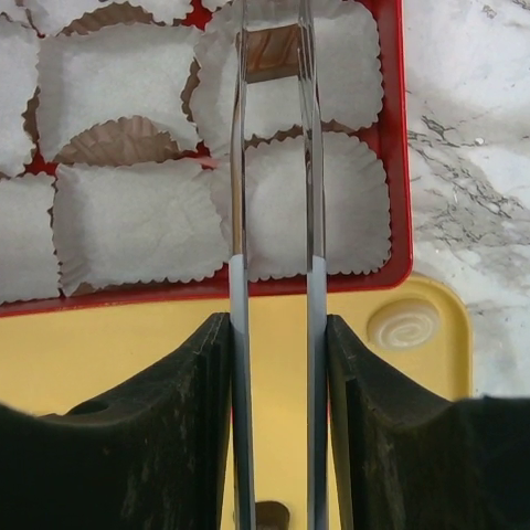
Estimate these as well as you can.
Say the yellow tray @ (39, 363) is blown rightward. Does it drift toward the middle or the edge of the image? the middle
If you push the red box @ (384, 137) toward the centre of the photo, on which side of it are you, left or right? right
